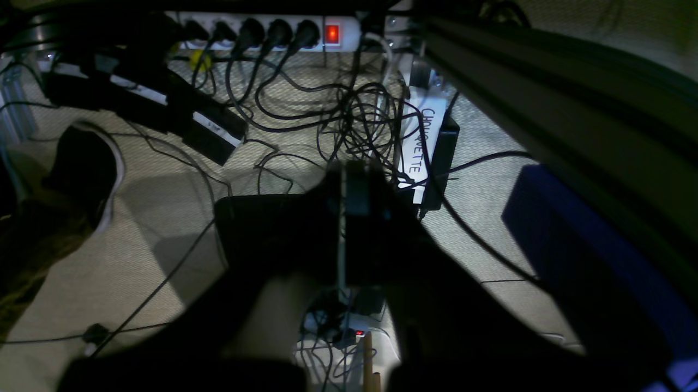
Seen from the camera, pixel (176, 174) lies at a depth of 598 millimeters.
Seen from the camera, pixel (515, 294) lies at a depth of 828 millimeters.
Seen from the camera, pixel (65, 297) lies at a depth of 788 millimeters.
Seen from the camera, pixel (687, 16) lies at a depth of 520 millimeters.
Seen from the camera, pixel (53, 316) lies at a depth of 822 millimeters.
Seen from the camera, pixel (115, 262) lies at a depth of 724 millimeters.
